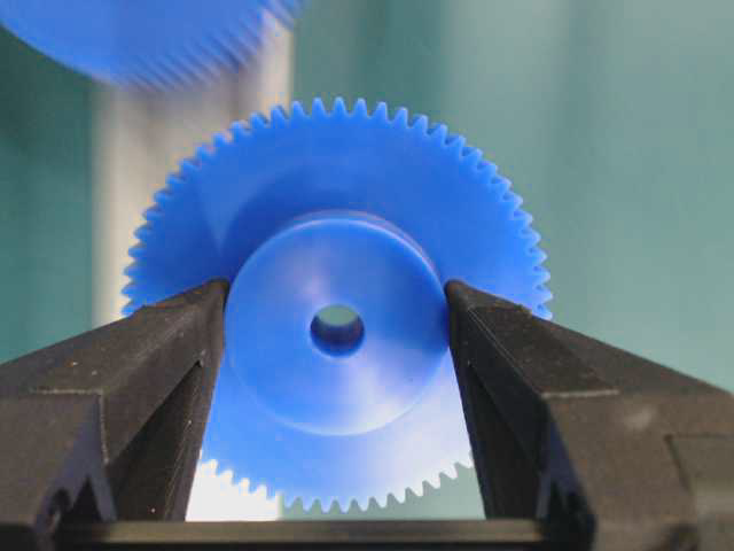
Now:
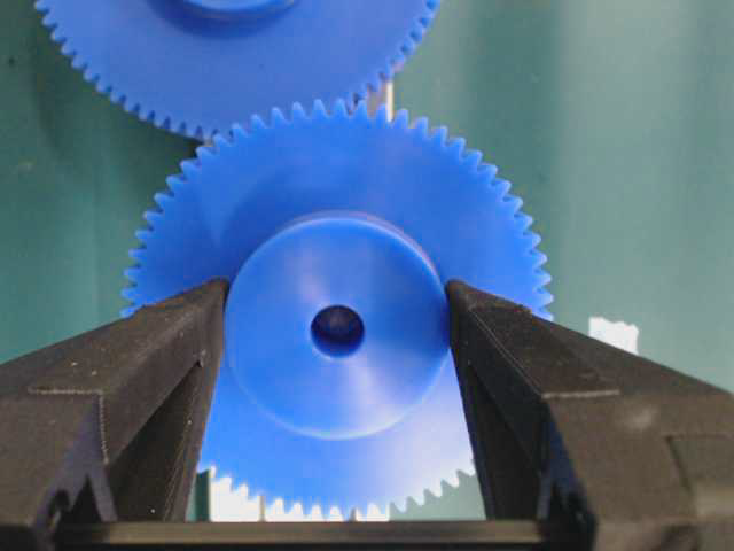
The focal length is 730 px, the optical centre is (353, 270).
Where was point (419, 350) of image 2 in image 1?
moved
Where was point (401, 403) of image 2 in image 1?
moved
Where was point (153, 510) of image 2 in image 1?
on the gripper
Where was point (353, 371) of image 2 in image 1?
moved
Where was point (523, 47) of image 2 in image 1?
[398, 49]
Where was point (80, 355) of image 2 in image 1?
on the gripper
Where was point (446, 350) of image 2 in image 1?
moved
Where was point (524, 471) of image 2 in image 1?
on the gripper
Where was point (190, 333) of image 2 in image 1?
on the gripper
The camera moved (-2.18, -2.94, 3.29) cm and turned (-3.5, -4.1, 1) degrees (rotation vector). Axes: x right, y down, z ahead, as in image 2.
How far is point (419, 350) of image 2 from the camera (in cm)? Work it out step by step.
In image 1: it moved, so can't triangulate
Estimated depth ≈ 15.8 cm
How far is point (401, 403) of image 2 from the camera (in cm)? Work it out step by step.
In image 1: it moved, so can't triangulate
Estimated depth ≈ 16.0 cm
